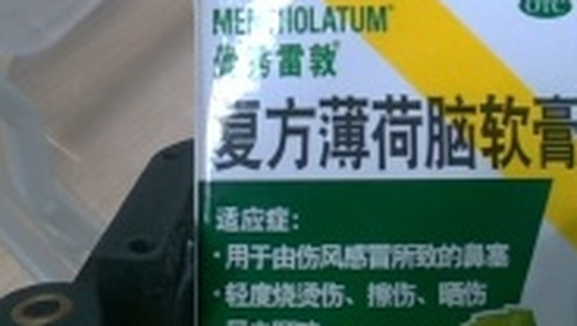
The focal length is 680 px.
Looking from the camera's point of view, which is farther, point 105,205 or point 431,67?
point 105,205

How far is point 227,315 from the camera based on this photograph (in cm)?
8.0

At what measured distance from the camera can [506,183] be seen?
8.0cm

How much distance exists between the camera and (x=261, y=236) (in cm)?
8.0

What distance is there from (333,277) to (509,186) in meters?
0.023

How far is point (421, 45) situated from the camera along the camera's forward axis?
8.1cm

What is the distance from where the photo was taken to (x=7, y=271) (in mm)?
217

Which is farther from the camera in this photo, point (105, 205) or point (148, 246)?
point (105, 205)

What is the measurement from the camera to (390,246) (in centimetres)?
7.9

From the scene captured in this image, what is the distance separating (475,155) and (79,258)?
0.165 metres

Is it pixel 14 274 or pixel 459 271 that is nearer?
pixel 459 271

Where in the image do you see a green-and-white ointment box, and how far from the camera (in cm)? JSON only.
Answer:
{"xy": [393, 246], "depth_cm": 7.9}

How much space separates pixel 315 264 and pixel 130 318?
0.021 m

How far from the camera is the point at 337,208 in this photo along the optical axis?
80 millimetres

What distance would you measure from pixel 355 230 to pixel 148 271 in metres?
0.024

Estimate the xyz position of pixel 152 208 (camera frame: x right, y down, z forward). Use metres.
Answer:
(-0.017, 0.006, 0.084)

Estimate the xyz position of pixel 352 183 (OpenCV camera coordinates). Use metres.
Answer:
(0.008, 0.002, 0.080)

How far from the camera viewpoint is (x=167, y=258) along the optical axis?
7.4 centimetres
